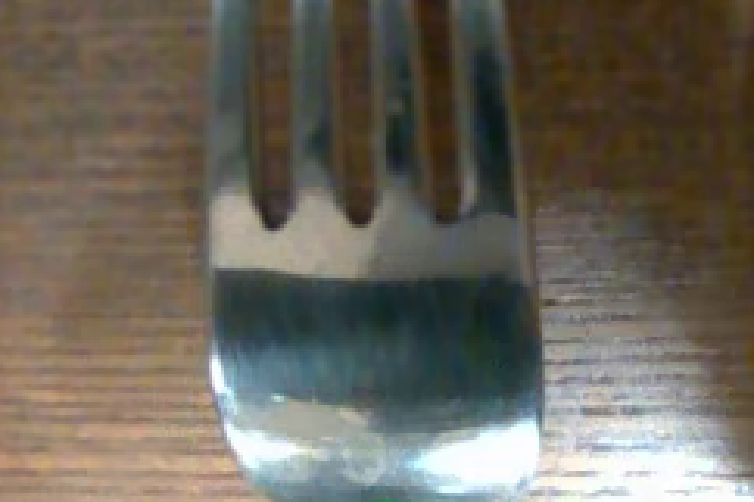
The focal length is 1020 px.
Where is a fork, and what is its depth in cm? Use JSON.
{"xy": [375, 369], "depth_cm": 8.0}
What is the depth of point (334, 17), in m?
0.082
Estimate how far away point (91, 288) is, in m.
0.099
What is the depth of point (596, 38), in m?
0.086
